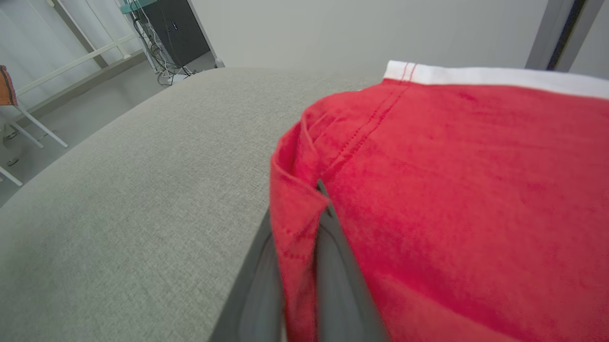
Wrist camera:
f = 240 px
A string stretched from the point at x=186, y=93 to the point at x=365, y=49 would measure 17 inches.
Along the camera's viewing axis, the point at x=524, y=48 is 16 inches out.
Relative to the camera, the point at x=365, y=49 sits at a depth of 23 inches.
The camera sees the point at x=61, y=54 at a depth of 79 inches.
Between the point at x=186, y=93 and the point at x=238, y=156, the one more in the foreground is the point at x=238, y=156.
